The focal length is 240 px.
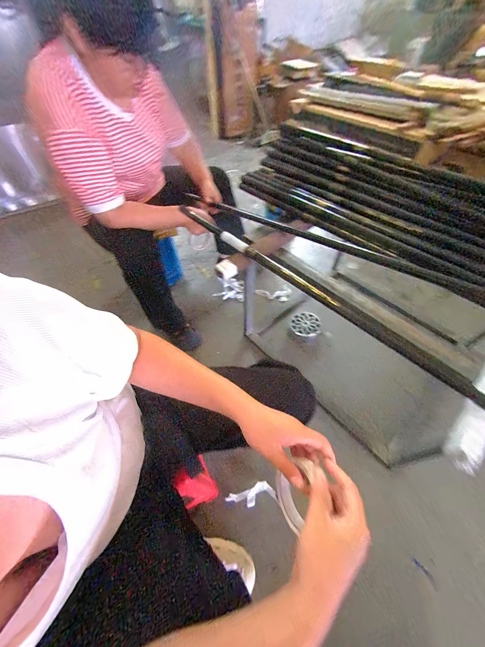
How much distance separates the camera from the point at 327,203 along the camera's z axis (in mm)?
666

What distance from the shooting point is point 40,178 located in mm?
1564

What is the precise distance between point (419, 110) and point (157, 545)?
83.05 inches

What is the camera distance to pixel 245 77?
2.072m

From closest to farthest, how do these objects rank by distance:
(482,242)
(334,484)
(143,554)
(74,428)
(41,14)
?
(74,428) < (334,484) < (143,554) < (482,242) < (41,14)

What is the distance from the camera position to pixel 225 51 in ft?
6.356

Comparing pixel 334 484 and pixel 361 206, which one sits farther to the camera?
pixel 361 206

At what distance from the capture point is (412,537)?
0.848m

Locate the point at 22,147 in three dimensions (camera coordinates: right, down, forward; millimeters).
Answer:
(-1322, -1053, 1429)

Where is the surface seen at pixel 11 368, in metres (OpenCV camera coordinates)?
(-0.140, 0.027, 0.144)

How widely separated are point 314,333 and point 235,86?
7.751ft

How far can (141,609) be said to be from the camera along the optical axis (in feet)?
1.037

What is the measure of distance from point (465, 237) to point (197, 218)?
66.7cm

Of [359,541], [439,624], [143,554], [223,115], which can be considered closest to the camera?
[359,541]

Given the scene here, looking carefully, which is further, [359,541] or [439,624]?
[439,624]

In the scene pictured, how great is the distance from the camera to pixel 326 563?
0.801 feet

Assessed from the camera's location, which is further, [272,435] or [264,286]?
[264,286]

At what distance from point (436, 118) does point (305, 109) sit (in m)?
0.842

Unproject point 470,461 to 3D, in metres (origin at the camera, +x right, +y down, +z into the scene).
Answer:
(0.293, 0.176, 0.305)

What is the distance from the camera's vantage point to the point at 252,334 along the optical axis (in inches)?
40.37

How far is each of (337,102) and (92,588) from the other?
2.419m

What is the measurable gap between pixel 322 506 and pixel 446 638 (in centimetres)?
87.0

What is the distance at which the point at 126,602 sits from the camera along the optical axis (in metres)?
0.320
